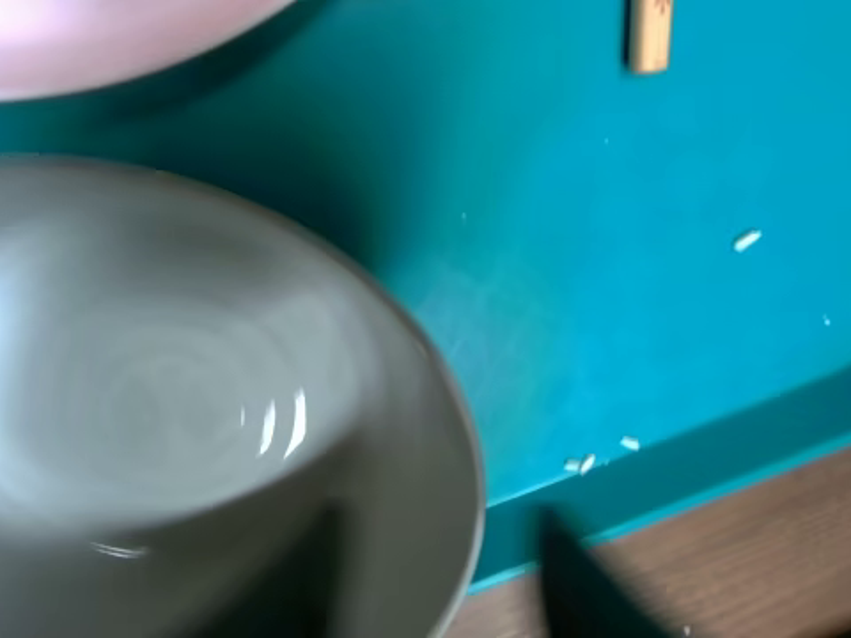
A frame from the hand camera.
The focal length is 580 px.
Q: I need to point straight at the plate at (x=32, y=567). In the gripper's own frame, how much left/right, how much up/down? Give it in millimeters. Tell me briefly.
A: Move 91 mm left and 34 mm down.
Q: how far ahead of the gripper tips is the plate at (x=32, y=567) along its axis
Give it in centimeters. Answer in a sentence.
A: For the fingertips to be even with the plate at (x=32, y=567), the arm must advance 1.9 cm.
